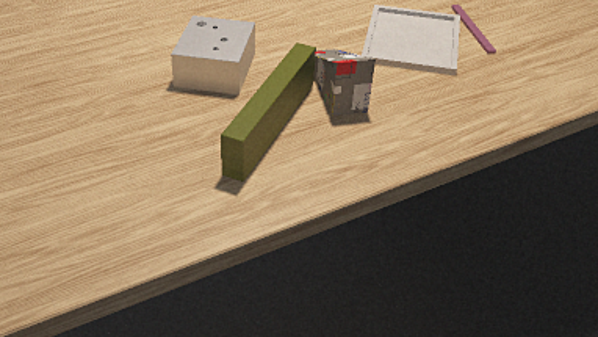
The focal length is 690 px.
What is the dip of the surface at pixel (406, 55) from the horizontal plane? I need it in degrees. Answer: roughly 7 degrees
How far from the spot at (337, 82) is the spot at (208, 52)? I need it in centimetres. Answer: roughly 17.4 cm
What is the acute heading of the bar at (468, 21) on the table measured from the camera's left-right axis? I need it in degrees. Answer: roughly 78 degrees
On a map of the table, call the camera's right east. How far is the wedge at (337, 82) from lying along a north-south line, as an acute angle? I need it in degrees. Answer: roughly 16 degrees
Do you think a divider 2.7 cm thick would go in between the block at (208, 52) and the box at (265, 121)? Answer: yes
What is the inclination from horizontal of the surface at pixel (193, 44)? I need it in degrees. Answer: roughly 0 degrees
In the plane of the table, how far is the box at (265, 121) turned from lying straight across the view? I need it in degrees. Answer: roughly 68 degrees
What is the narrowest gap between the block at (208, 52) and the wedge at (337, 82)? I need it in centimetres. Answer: roughly 6.9 cm
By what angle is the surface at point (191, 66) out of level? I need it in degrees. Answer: roughly 90 degrees
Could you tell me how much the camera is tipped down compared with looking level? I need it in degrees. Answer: roughly 41 degrees
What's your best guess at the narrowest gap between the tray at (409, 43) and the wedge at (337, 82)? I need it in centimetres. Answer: roughly 2.6 cm
